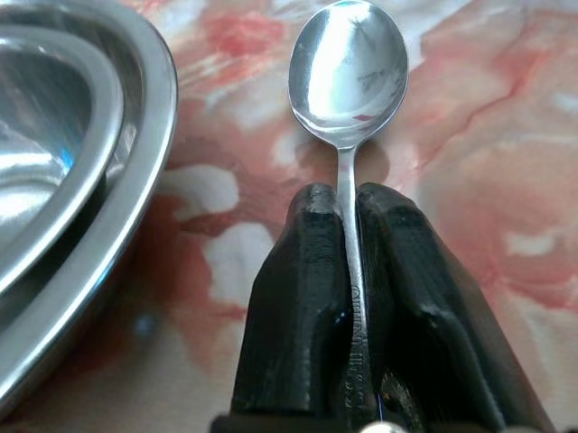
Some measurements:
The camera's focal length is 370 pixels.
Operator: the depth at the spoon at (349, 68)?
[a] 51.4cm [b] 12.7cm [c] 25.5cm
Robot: b
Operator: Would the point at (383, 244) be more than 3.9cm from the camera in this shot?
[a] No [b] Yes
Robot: b
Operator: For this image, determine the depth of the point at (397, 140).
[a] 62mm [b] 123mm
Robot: b
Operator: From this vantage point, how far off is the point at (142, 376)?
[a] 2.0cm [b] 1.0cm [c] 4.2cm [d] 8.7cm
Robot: d
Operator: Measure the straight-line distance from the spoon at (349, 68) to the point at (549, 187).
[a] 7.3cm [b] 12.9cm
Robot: a
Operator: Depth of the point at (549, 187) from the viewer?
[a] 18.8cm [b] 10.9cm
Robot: b
